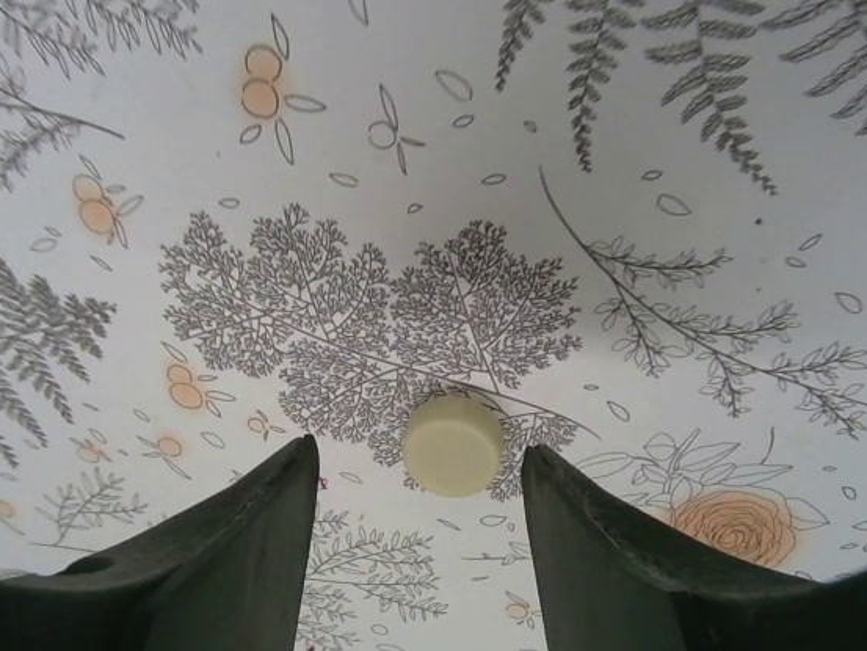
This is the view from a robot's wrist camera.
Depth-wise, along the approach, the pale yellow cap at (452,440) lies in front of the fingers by 19 mm.
